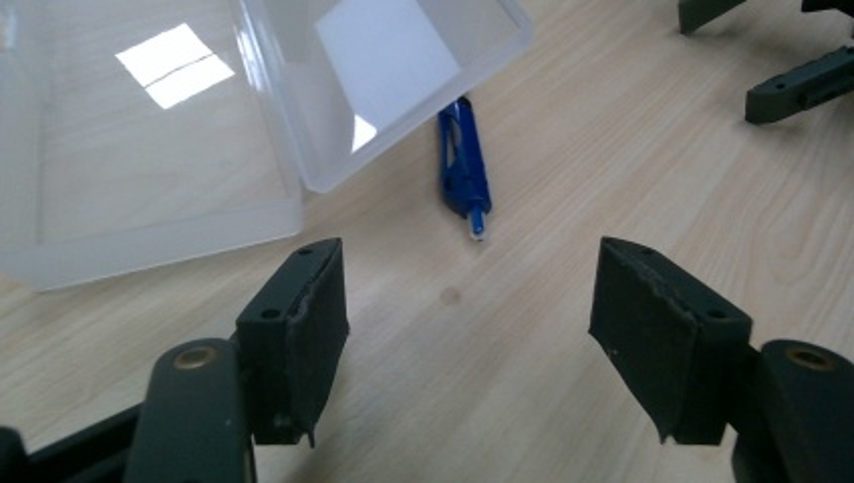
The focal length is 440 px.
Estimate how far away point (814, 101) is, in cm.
20.0
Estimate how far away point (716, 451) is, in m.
0.119
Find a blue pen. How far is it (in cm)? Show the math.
Position in the image: (464, 164)
Edge pixels: (439, 173), (483, 165)
Apparent span = √((483 - 439)² + (173 - 165)²) = 45 px
Physical span ≈ 1.6 cm
Depth = focal length × physical span / apparent span = 440 × 1.6 / 45 = 15.6 cm
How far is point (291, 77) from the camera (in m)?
0.145
